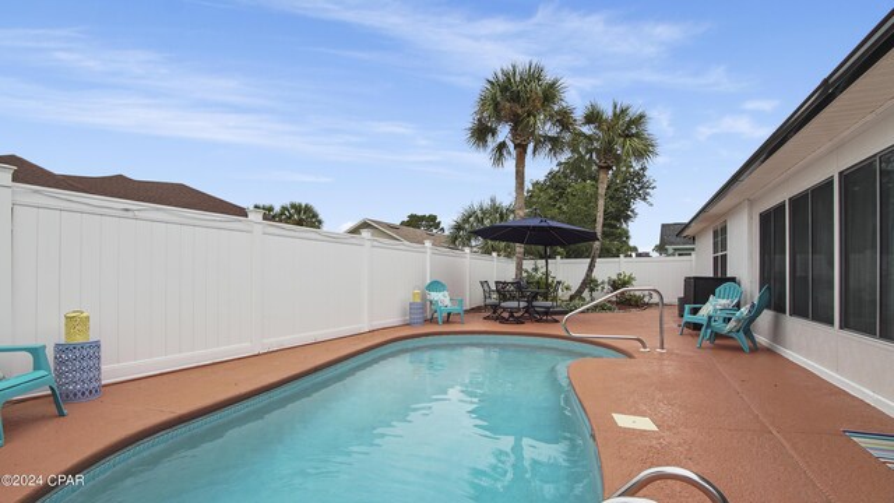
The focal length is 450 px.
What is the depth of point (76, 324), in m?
3.754
